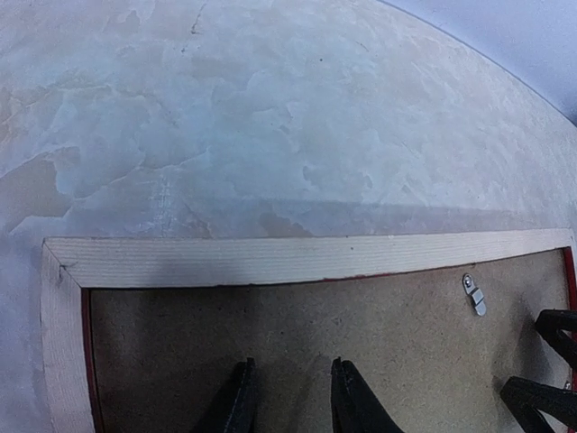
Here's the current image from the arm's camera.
As for the point at (76, 390) and the point at (255, 182), the farther away is the point at (255, 182).
Checking the point at (391, 200) against the point at (263, 329), the one with less depth is the point at (263, 329).
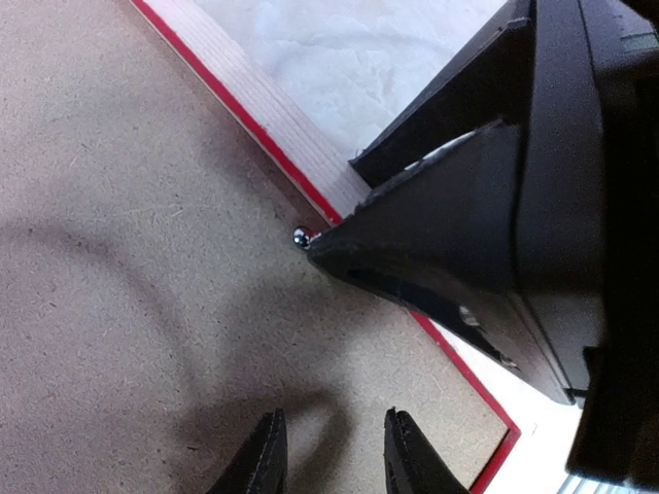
Checking the point at (527, 41) against the point at (205, 186), the one with less depth is the point at (527, 41).
